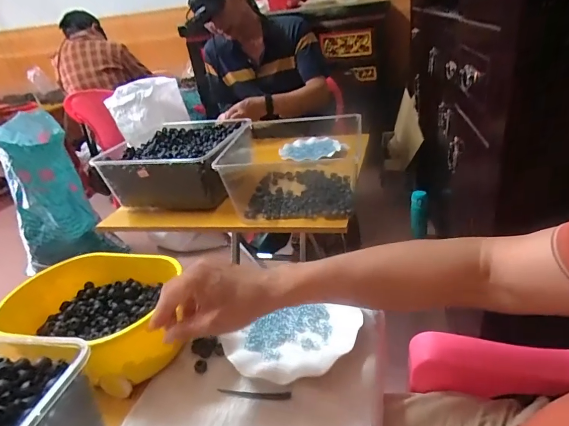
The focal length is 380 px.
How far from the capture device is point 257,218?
84.6cm

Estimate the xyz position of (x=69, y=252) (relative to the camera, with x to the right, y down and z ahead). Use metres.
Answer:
(-0.849, 0.160, 1.602)

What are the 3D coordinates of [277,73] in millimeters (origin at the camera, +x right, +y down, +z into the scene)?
(-20, -529, 1437)

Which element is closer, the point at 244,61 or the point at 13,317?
the point at 13,317

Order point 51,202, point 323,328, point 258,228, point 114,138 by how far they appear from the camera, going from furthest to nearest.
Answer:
point 114,138
point 51,202
point 258,228
point 323,328

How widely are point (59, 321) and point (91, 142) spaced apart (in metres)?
1.94

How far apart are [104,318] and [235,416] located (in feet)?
0.78

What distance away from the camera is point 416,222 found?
61.48 inches

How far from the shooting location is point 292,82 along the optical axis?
1.48 meters

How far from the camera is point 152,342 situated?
1.520ft

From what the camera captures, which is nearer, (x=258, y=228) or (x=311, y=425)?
(x=311, y=425)

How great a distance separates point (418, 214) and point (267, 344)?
1181 millimetres

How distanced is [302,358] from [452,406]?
0.615 feet

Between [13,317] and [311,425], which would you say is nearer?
[311,425]

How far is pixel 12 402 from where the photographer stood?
35.6cm

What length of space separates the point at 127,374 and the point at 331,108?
1239 mm

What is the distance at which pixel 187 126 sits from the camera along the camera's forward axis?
1.09m

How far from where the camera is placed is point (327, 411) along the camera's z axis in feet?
1.35

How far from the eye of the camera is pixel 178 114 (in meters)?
1.48

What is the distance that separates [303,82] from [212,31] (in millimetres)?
369

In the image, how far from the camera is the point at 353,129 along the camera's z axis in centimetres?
140.0

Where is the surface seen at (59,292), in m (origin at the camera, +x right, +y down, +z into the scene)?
(-0.335, 0.120, 0.604)

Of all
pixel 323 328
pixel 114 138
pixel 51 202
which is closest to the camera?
pixel 323 328
